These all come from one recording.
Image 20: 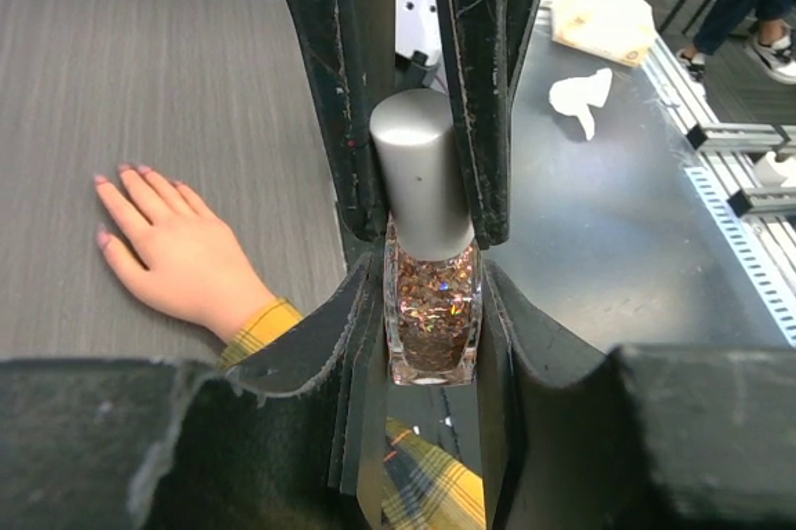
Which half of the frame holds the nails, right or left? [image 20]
Left

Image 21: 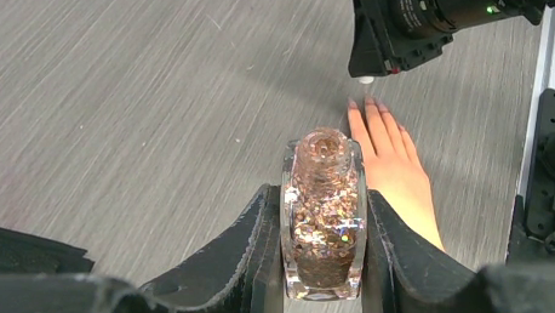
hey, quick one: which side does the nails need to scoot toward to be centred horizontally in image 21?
Left

